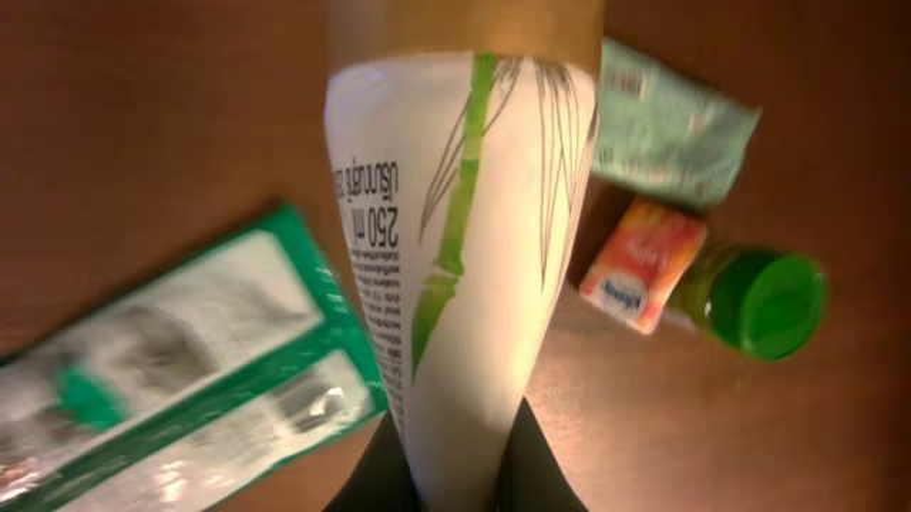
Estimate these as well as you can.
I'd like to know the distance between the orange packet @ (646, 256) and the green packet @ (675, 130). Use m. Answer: 0.083 m.
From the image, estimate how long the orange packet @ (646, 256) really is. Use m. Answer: 0.080 m.
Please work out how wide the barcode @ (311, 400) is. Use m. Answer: 0.031 m.
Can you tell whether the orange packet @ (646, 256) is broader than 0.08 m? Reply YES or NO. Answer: NO.
